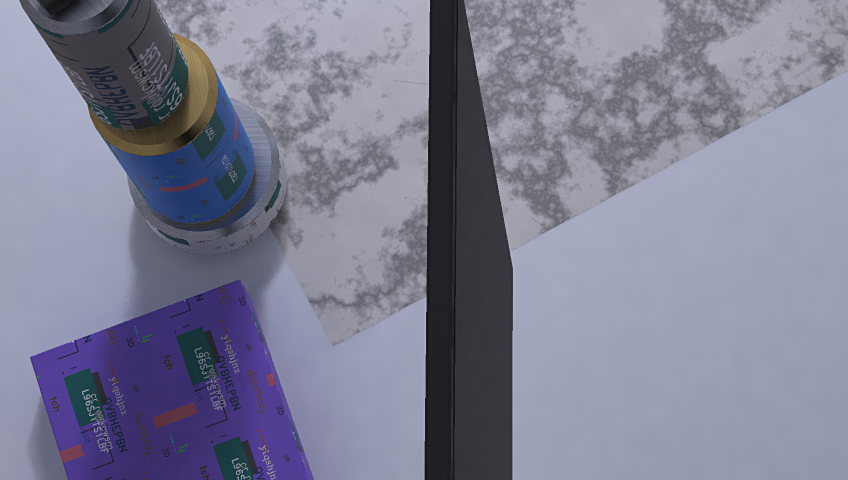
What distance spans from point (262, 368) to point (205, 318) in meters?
0.042

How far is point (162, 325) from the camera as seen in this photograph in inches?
47.15

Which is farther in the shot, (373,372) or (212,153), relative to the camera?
(373,372)

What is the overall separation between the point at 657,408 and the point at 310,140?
24.7cm

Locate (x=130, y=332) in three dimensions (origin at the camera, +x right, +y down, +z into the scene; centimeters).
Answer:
(-15.7, 5.0, 119.8)

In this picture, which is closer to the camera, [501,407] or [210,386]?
[501,407]

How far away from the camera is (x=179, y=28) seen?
1286 mm

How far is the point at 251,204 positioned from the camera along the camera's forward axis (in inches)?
47.81

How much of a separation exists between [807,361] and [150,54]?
40.0cm

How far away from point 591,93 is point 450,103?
551 mm

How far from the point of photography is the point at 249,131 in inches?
48.29

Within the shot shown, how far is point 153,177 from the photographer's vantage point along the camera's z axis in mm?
1135

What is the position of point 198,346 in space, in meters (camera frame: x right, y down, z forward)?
(-0.120, 0.057, 1.193)

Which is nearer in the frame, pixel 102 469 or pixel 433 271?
pixel 433 271

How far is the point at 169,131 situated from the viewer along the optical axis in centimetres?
110.0

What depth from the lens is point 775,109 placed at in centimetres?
124.1

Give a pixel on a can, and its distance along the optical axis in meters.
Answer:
(188, 149), 1.108 meters

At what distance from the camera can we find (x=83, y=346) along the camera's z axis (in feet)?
3.931
